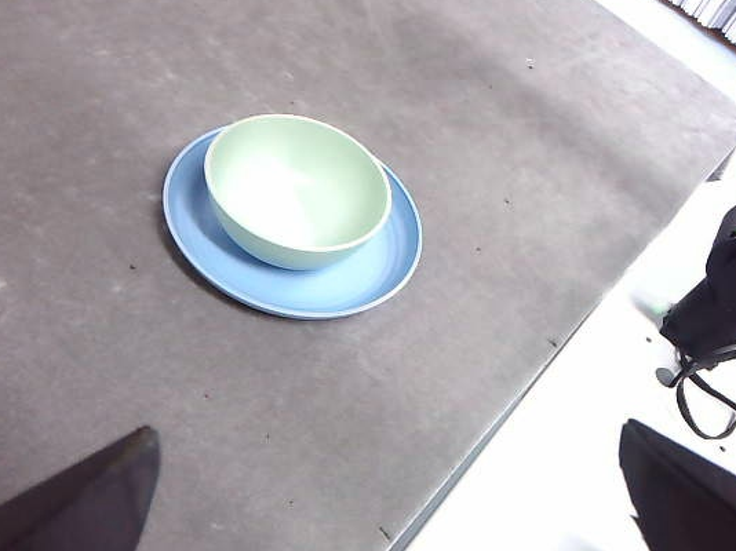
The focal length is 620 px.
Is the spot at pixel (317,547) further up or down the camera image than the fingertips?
In the camera image, the spot at pixel (317,547) appears further down.
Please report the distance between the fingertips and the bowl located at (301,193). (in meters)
Straight-line range from the fingertips to the bowl located at (301,193): 0.416 meters.
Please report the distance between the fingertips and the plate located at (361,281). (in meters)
Straight-line range from the fingertips to the plate located at (361,281): 0.364 meters.
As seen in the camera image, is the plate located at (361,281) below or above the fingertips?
In the camera image, the plate located at (361,281) is above the fingertips.
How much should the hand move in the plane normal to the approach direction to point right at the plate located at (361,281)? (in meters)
The in-plane displacement from the gripper axis to the plate located at (361,281) amounts to 0.025 meters to the left and 0.092 meters down.
